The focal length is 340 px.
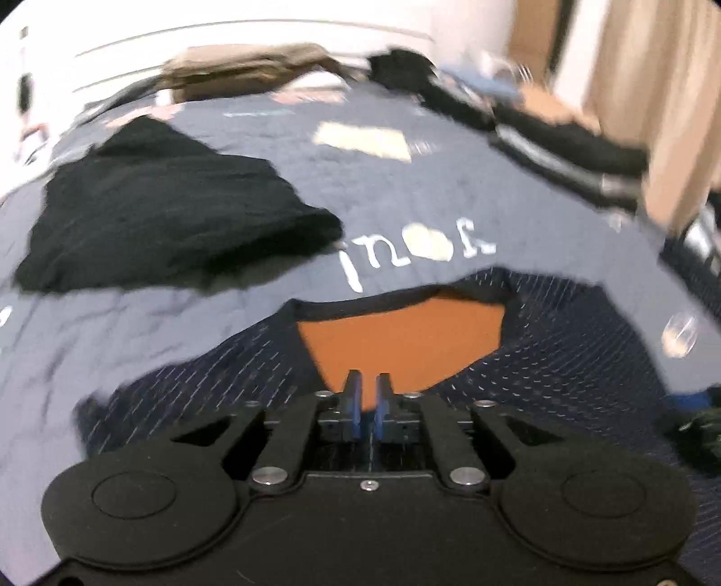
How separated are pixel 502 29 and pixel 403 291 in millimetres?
2102

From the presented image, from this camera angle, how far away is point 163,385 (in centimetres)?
15.5

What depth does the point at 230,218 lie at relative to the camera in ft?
0.809

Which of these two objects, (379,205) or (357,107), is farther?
(357,107)

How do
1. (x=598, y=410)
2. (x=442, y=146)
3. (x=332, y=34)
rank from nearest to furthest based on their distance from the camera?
1. (x=598, y=410)
2. (x=442, y=146)
3. (x=332, y=34)

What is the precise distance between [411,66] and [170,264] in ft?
4.051

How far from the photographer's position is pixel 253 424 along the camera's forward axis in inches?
3.30

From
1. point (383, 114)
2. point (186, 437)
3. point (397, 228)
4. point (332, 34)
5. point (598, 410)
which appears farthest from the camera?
point (332, 34)

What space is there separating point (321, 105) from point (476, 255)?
2.188ft

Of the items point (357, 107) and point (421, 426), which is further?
point (357, 107)

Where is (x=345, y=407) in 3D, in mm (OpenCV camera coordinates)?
(-8, 36, 107)

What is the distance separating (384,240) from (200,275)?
0.169 m

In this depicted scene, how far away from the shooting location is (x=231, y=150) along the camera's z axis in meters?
0.480

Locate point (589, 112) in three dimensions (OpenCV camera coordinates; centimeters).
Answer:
(106.4, -89.2, 119.1)

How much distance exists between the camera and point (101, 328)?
200 millimetres

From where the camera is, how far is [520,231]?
362mm

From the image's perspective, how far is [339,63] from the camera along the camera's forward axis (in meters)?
1.144

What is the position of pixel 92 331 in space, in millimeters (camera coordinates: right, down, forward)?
(-217, 27, 197)

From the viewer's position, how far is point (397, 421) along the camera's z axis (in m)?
0.098

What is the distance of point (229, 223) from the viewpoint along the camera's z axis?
246mm

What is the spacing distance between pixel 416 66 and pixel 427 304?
3.729 ft

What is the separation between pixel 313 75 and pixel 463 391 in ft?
3.994
